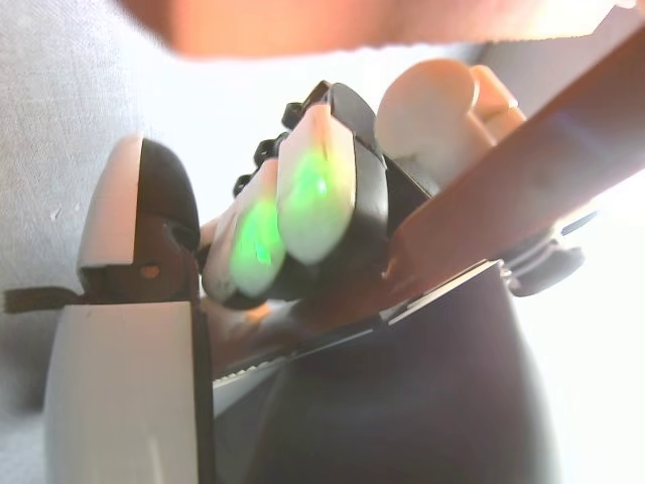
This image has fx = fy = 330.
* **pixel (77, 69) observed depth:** 9.9 cm.
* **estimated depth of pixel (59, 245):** 13.4 cm.
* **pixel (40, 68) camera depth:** 9.2 cm.
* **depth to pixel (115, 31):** 9.9 cm.
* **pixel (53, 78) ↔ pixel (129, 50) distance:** 2.4 cm.
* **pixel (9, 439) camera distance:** 19.3 cm.
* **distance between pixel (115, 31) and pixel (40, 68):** 2.4 cm.
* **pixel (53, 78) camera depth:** 9.6 cm.
